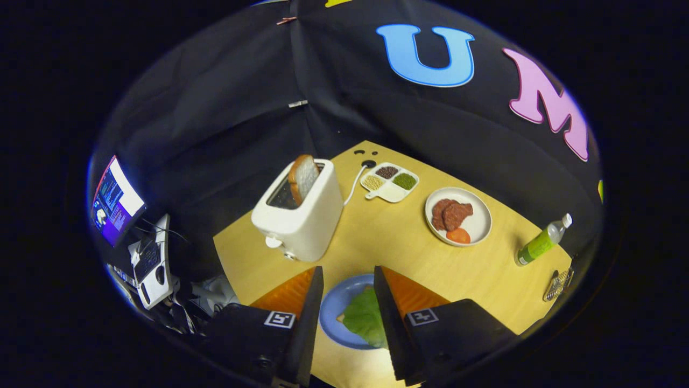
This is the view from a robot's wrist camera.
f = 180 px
### Work out how far the blue plate located at (332, 310) is from the camera's viewpoint. Answer in a sentence.
The z-distance from the camera to the blue plate located at (332, 310) is 29.1 centimeters.

### Say the depth of the white toaster located at (302, 212). Answer in a sentence.
The distance between the lens and the white toaster located at (302, 212) is 30.7 centimeters.

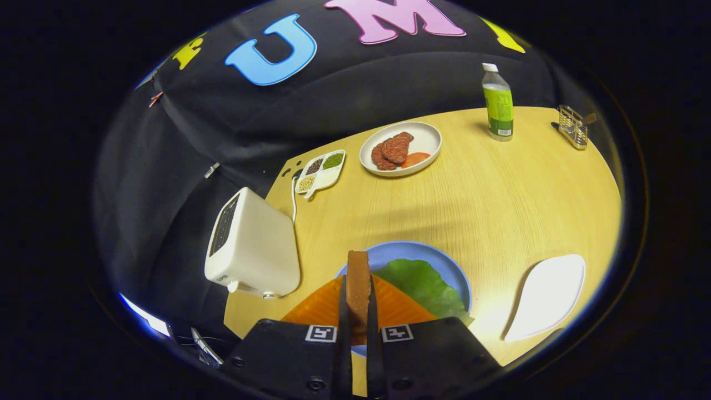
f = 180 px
### Work out how far the pale wooden table located at (500, 205) is from the camera's viewpoint. Answer in a sentence.
The z-distance from the camera to the pale wooden table located at (500, 205) is 22.8 centimeters.

### Say the depth of point (284, 275). Answer in a sentence.
The distance between the lens and point (284, 275) is 28.2 centimeters.

